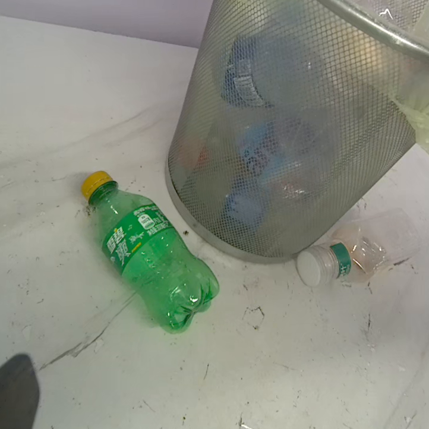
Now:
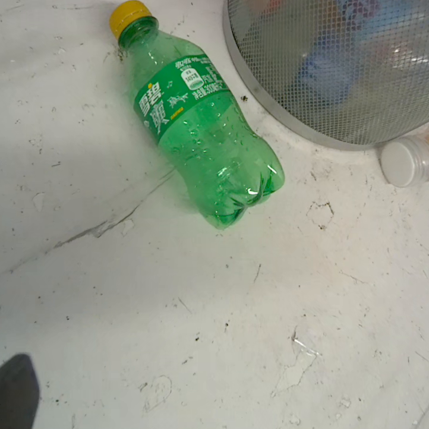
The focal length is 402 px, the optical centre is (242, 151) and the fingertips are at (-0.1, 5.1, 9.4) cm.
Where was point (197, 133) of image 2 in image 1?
[152, 260]
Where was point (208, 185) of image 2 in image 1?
[162, 301]
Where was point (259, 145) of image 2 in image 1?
[199, 265]
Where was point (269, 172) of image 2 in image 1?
[207, 283]
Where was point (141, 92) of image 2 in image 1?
[108, 235]
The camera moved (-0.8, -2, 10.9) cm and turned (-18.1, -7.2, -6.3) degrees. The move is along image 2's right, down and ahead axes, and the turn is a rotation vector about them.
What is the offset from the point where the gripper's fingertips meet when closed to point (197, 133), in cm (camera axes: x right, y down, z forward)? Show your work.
Match in image 1: (152, 260)
Lens distortion: small, but non-square pixels can throw off triangulation
Depth by eye ≈ 25.0 cm
Right of the camera = (x − centre x) × depth ÷ focal length = (197 − 242) × 25.0 ÷ 402 = -2.8 cm
Down from the camera = (y − centre y) × depth ÷ focal length = (133 − 151) × 25.0 ÷ 402 = -1.1 cm
From the fingertips = (right, down, depth) − fingertips = (-2.8, -1.1, 25.0) − (-0.1, 5.1, 9.4) = (-2.7, -6.2, 15.6) cm
Would closing now pinch that exact spot? no
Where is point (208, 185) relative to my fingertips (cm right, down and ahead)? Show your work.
Match in image 1: (162, 301)
Lens distortion: small, but non-square pixels can throw off triangulation
Depth by eye ≈ 24.9 cm
Right of the camera = (x − centre x) × depth ÷ focal length = (208 − 242) × 24.9 ÷ 402 = -2.1 cm
Down from the camera = (y − centre y) × depth ÷ focal length = (185 − 151) × 24.9 ÷ 402 = 2.1 cm
From the fingertips = (right, down, depth) − fingertips = (-2.1, 2.1, 24.9) − (-0.1, 5.1, 9.4) = (-2.0, -3.0, 15.5) cm
Would closing now pinch that exact spot? no
